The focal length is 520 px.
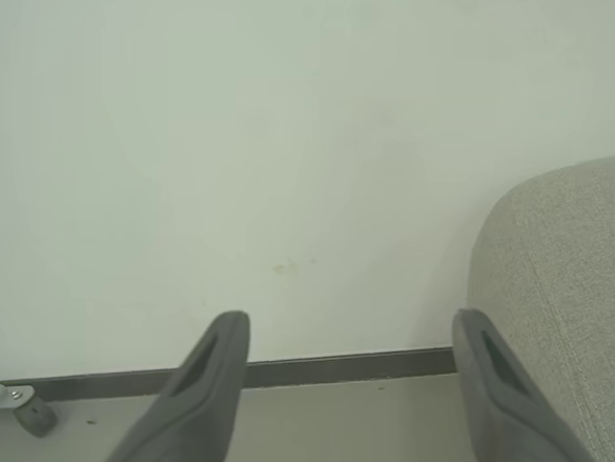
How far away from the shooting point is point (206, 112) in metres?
0.598

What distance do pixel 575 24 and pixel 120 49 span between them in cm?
45.0

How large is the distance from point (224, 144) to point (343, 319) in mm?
273

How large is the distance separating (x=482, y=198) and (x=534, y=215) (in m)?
0.163

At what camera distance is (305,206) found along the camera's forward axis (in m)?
0.630

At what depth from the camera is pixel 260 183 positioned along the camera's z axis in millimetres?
627

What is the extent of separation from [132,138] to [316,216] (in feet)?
0.732

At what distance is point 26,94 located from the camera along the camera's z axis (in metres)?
0.626

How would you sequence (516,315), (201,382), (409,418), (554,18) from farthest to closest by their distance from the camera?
(409,418), (554,18), (516,315), (201,382)

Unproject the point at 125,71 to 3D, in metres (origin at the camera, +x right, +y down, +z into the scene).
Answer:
(-0.188, -0.164, 0.593)

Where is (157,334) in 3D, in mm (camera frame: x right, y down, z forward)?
(-220, 152, 771)

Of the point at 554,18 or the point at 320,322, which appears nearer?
the point at 554,18

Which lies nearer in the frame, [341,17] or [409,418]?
[341,17]

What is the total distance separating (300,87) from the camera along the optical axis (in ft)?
1.859

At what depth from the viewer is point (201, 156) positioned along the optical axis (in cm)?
62.4

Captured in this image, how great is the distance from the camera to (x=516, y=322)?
1.145 ft

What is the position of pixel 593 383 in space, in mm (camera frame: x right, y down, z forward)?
(156, 82, 256)

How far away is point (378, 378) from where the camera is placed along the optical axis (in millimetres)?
741

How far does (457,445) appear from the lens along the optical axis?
1.975 feet

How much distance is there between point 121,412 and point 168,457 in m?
0.822

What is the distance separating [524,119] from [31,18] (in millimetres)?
513

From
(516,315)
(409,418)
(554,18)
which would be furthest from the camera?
(409,418)

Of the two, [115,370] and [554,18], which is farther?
[115,370]
